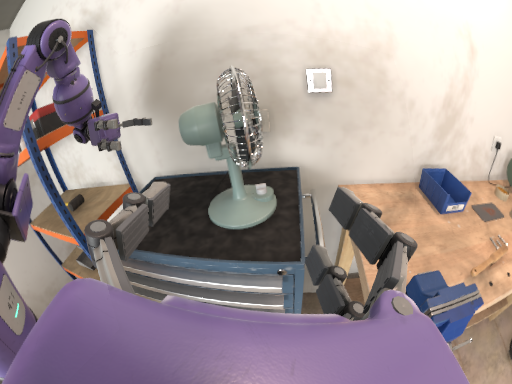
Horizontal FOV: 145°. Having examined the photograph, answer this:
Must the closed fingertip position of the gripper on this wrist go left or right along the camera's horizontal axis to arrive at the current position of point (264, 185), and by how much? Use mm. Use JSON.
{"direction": "right", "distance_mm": 31}

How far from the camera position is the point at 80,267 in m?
0.98

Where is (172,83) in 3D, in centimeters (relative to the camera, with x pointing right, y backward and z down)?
(-32.0, -65.3, -41.6)

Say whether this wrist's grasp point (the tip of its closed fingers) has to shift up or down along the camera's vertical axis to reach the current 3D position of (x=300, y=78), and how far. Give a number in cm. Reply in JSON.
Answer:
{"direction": "up", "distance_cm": 39.8}

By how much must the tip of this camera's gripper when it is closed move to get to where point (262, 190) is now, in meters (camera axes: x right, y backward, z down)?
(0.025, -0.437, -0.022)

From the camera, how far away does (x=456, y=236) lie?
42.1 cm

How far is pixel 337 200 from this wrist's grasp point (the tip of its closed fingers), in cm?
6.7

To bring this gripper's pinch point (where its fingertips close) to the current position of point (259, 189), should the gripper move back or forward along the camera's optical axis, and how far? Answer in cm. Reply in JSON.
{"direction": "forward", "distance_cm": 44.1}

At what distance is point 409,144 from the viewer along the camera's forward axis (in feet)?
2.09

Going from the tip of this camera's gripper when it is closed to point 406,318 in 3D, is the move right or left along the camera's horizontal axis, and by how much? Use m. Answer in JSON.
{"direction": "right", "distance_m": 0.042}

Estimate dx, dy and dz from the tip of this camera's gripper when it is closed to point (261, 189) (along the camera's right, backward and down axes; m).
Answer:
(0.022, -0.439, -0.025)

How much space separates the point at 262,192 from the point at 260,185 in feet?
0.07

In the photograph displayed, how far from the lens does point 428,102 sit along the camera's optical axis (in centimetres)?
52.5

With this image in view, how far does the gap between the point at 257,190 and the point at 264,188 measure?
21 mm

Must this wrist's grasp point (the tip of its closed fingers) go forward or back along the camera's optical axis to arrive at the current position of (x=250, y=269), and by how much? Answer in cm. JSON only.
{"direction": "forward", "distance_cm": 28.2}

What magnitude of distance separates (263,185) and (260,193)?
0.03 m

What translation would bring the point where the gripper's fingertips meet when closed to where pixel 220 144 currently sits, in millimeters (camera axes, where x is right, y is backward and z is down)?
(-83, -345, -136)

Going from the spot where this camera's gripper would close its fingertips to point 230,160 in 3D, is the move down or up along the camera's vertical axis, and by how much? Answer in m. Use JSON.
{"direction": "up", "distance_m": 0.100}

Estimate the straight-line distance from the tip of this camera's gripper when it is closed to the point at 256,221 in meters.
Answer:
0.39

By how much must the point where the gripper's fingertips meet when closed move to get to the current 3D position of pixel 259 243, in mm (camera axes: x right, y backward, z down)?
(15, -331, 107)
